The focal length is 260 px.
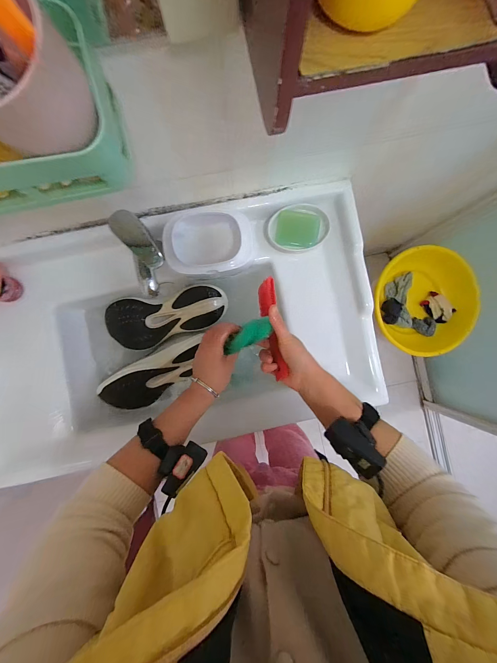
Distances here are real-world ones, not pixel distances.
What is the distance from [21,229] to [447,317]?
1242 millimetres

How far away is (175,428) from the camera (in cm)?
39.1

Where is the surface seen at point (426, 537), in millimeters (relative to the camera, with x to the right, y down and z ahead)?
(177, 203, 262)

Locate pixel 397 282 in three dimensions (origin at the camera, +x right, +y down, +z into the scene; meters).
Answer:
(0.539, -0.178, 0.920)

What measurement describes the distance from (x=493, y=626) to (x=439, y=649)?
33 millimetres

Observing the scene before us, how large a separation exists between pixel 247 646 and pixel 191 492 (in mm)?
128

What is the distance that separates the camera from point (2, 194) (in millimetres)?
241

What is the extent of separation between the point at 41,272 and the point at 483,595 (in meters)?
0.722

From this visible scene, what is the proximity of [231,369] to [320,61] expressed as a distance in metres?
0.382

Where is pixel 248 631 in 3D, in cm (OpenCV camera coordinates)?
(0.0, 21.0, 18.8)

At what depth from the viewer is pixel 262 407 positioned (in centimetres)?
52.1

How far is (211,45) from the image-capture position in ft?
0.744

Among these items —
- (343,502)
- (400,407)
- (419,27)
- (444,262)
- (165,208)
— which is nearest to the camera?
(419,27)

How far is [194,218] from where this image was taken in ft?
1.635

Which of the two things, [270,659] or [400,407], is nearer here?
[270,659]

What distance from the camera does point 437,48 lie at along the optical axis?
15.6cm

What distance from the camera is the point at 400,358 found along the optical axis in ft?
4.229

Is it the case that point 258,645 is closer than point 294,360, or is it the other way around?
point 258,645

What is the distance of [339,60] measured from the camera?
0.508ft

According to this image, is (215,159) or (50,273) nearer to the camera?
(215,159)

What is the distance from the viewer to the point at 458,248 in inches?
34.56

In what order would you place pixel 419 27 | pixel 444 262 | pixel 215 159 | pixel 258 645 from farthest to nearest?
1. pixel 444 262
2. pixel 215 159
3. pixel 258 645
4. pixel 419 27

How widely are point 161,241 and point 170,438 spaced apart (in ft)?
1.093
